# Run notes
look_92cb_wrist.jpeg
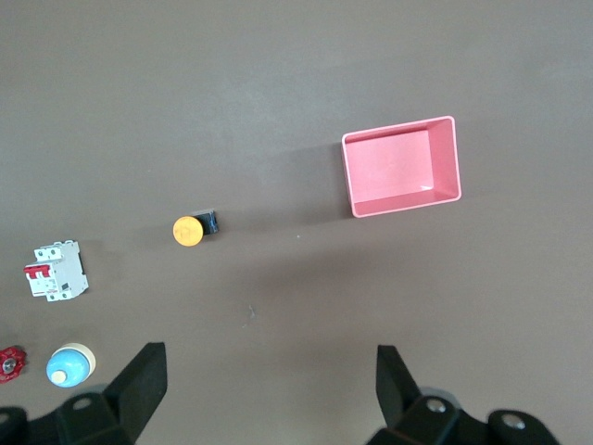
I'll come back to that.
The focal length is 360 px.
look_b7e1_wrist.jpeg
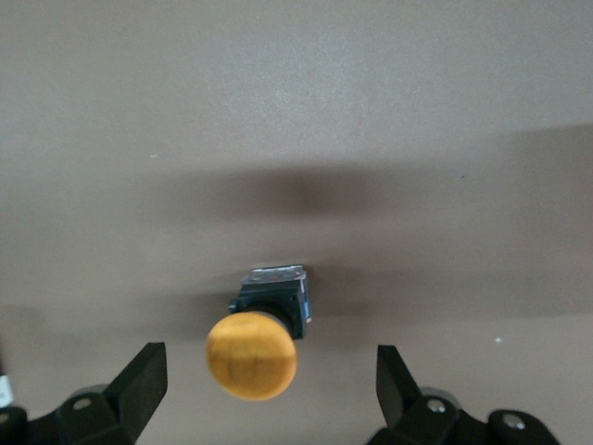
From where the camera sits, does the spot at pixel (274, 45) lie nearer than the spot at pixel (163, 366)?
No.

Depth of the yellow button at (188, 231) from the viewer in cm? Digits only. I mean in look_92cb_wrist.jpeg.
45.8

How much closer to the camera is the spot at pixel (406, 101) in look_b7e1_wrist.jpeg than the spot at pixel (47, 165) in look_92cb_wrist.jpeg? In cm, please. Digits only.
32.2

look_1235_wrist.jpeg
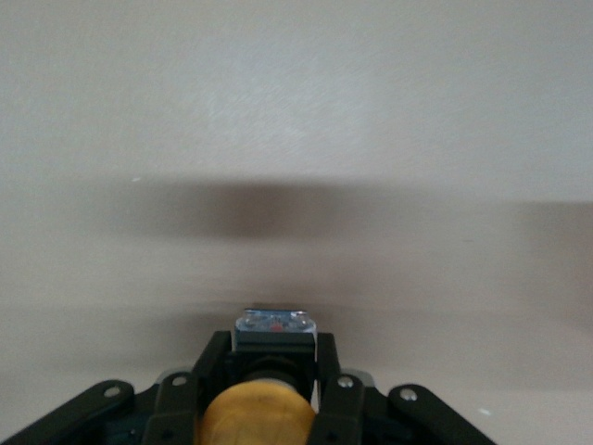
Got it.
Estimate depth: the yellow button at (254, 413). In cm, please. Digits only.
10.7

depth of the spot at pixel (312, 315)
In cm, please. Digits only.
19.8

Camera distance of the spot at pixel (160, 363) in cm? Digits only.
20.0

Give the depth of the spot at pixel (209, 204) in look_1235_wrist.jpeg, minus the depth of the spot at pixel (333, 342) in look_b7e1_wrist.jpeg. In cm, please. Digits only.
-4.0

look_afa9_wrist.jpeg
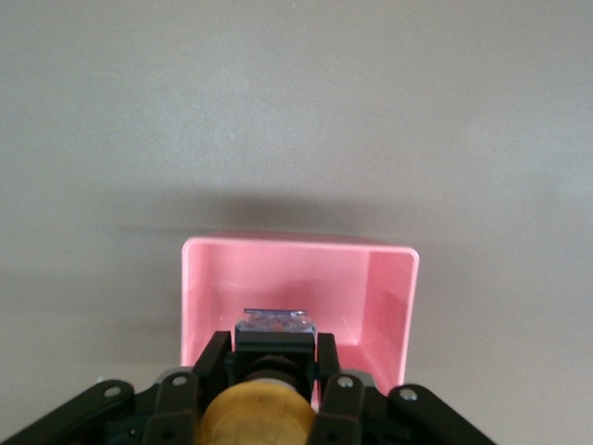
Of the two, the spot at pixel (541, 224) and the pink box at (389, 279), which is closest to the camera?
pink box at (389, 279)

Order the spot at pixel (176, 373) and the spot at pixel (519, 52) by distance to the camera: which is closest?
spot at pixel (176, 373)

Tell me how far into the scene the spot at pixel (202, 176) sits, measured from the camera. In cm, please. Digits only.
27.2

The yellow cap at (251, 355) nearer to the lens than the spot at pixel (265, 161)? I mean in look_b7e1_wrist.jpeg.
Yes.

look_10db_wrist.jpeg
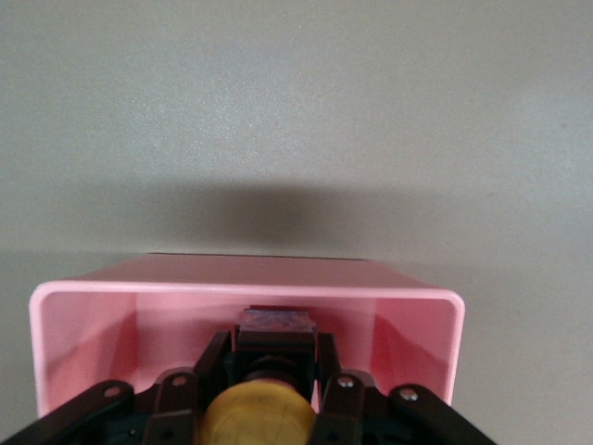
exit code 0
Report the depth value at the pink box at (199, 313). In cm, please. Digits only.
18.7

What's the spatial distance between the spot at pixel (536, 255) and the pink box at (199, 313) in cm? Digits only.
19.4

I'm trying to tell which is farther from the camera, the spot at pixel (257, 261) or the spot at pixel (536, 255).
spot at pixel (536, 255)

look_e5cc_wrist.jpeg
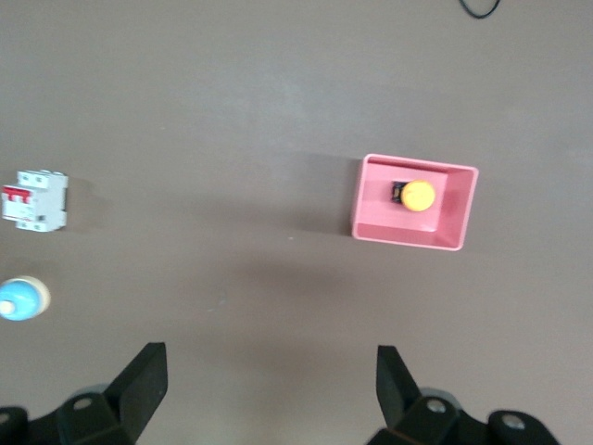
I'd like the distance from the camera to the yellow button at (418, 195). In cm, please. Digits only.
44.9

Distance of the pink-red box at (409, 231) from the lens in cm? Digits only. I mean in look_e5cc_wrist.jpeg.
52.3

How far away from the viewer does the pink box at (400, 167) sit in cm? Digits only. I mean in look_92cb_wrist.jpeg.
52.5

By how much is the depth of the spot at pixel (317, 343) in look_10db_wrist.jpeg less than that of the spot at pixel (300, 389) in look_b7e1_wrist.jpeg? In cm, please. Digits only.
9.1

